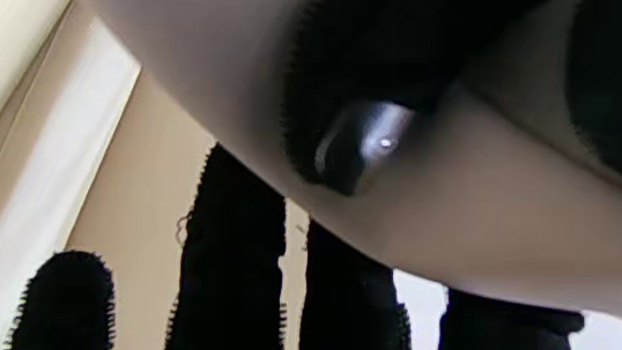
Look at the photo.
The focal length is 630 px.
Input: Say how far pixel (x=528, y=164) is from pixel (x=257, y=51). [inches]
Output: 1.7
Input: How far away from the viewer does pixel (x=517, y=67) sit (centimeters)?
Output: 8.5
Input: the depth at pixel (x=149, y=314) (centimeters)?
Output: 44.4
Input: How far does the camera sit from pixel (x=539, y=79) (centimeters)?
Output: 8.5
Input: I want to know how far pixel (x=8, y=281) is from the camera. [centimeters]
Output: 42.9
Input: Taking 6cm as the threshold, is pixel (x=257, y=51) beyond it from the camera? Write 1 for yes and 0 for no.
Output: 1
